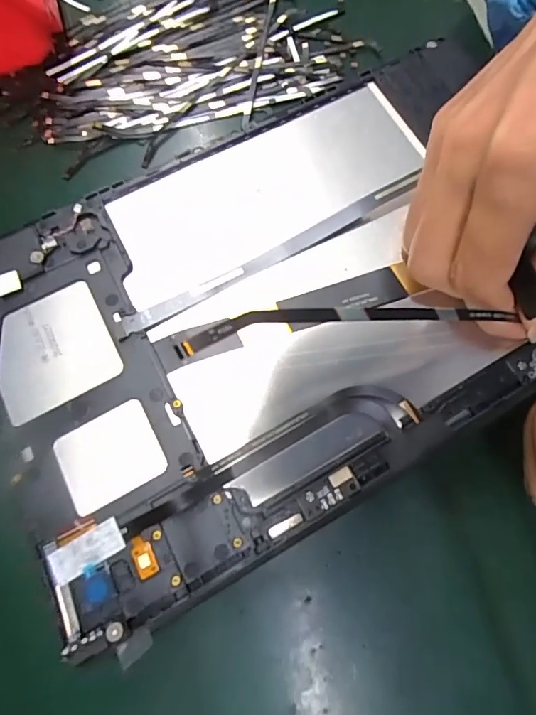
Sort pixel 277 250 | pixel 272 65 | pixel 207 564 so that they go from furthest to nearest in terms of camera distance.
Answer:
pixel 272 65 > pixel 277 250 > pixel 207 564

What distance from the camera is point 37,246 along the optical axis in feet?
0.596

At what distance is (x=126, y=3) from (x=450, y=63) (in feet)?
0.715

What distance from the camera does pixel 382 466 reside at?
15.9 centimetres

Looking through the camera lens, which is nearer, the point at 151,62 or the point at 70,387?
the point at 70,387

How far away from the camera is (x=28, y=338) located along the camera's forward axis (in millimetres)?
178

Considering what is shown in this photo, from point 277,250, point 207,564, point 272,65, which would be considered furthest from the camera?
point 272,65

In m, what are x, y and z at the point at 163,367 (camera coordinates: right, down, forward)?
(-0.037, 0.002, 0.172)

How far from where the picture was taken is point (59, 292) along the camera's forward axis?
0.180 m

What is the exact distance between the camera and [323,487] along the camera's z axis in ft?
0.524

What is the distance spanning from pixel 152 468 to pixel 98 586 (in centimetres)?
3.6

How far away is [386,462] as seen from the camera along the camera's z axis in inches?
6.27

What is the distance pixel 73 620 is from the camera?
0.504ft

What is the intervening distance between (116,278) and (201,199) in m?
0.049

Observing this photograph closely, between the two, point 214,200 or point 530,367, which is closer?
point 530,367

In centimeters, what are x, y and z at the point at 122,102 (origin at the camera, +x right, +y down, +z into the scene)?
(-8.4, -14.8, 26.0)

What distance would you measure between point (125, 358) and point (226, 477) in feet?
0.182

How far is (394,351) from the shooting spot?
0.170 metres

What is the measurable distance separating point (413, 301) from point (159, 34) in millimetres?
235

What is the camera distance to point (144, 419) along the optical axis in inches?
6.61

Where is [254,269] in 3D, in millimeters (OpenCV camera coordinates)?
(-5, -35, 180)

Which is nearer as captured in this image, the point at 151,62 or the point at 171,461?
the point at 171,461

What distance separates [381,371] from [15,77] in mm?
279
